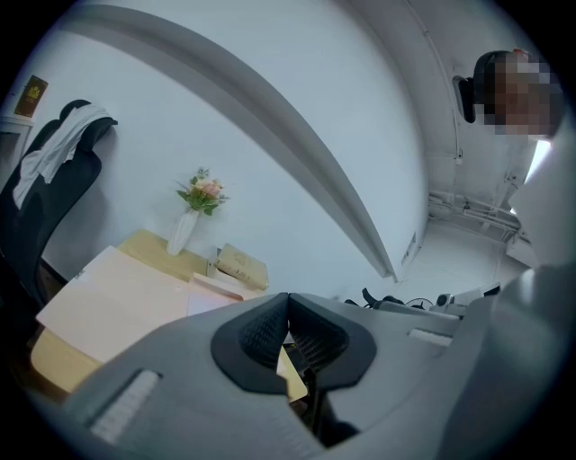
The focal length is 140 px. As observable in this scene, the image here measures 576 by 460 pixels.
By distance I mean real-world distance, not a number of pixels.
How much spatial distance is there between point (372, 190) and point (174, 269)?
1182 mm

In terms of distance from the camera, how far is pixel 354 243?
121.2 centimetres

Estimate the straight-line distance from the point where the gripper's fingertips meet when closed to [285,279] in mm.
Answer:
873

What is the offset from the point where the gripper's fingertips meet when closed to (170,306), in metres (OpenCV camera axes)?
(-0.338, 0.171, 0.169)

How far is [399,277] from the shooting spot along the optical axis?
6.672 feet

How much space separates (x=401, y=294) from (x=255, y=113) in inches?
136.22

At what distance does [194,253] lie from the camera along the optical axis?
59.3cm

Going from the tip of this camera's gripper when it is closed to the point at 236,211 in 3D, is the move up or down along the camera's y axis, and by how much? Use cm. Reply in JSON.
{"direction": "up", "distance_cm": 13.1}

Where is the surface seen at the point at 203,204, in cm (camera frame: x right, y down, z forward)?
(-30.1, -8.3, 44.0)

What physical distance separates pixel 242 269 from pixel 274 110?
0.734 m

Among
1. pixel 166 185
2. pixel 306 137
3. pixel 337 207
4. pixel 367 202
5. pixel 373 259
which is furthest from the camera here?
pixel 373 259

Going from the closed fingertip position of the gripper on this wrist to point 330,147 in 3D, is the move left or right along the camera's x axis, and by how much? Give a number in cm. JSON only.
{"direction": "right", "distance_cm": 20.0}

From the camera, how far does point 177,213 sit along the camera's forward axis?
51.0 cm

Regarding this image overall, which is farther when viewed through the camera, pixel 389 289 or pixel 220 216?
pixel 389 289

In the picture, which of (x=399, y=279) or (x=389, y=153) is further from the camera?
(x=399, y=279)

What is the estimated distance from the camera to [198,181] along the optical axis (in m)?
0.414

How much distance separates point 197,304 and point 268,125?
821 mm

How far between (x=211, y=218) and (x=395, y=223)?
1.630m

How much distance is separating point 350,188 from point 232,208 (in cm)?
68.4

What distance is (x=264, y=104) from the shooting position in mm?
518

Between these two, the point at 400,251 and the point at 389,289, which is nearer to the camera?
the point at 400,251

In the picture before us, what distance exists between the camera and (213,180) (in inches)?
21.26

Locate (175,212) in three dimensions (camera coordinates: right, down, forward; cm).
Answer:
(-49.8, -6.6, 50.5)

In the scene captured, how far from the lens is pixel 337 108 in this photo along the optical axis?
0.552 m

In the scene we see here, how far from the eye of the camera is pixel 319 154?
67.5 centimetres

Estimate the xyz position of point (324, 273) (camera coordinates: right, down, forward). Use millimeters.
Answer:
(315, 401, 1119)

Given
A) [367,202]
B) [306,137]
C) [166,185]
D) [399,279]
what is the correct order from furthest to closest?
[399,279] > [367,202] > [306,137] > [166,185]
